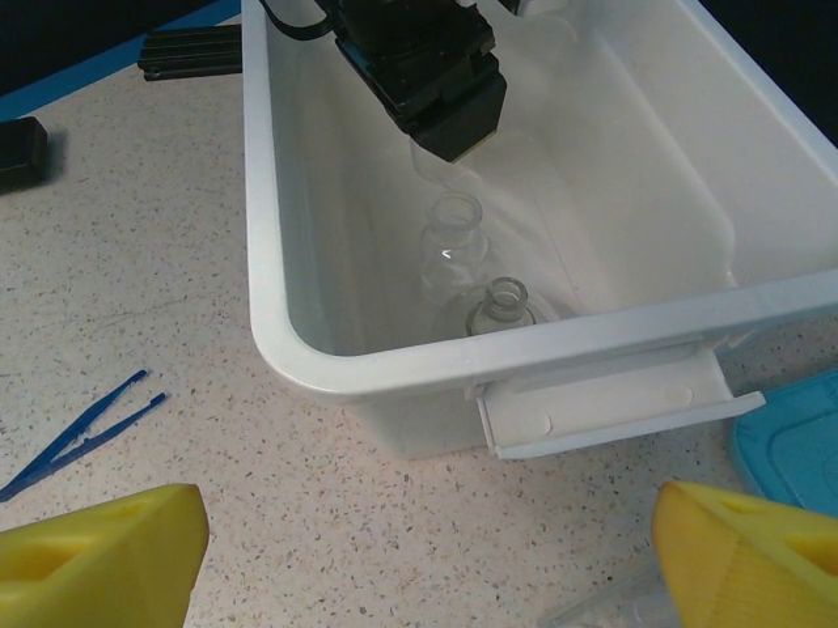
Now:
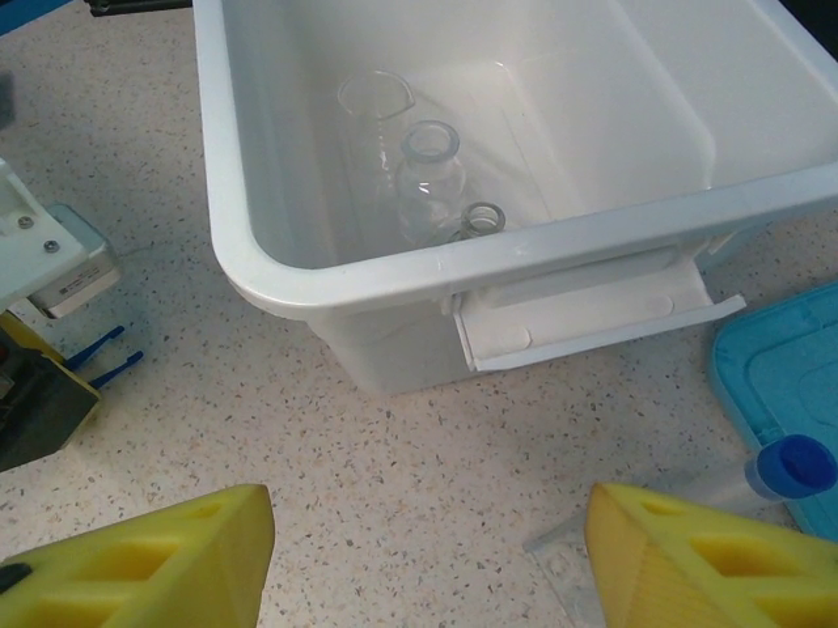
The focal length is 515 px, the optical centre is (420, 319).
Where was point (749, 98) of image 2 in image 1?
[767, 192]
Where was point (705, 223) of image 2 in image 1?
[724, 323]
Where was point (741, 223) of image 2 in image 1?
[760, 323]
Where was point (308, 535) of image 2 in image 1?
[321, 600]
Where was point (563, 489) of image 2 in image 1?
[580, 565]
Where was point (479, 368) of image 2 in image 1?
[501, 456]
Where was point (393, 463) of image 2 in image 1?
[409, 529]
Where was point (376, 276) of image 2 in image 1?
[405, 366]
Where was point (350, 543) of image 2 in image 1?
[363, 611]
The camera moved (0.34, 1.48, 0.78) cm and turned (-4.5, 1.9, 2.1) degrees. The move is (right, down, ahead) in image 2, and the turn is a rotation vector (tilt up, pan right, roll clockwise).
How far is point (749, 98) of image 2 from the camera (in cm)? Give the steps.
Same point in image 1: (767, 192)
Lens distortion: small
Corrected for the turn = (767, 192) rotated by (4.5, -1.9, -2.1) degrees = (745, 139)
Disparity in y = 139 − 98 = 41 px
Pixels from centre = 139 − 319 = -180 px
Depth = (focal length × move down − pixels from centre × move ahead) ÷ disparity = (515 × 1.48 − (-180) × 0.78) ÷ 41 = (762.2 − (-140.4)) ÷ 41 = 902.6 ÷ 41 = 22.0 cm
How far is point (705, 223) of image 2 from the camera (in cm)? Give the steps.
Same point in image 1: (724, 323)
Lens distortion: small
Corrected for the turn = (724, 323) rotated by (4.5, -1.9, -2.1) degrees = (702, 272)
Disparity in y = 272 − 223 = 49 px
Pixels from centre = 272 − 319 = -47 px
Depth = (focal length × move down − pixels from centre × move ahead) ÷ disparity = (515 × 1.48 − (-47) × 0.78) ÷ 49 = (762.2 − (-36.66)) ÷ 49 = 798.86 ÷ 49 = 16.3 cm
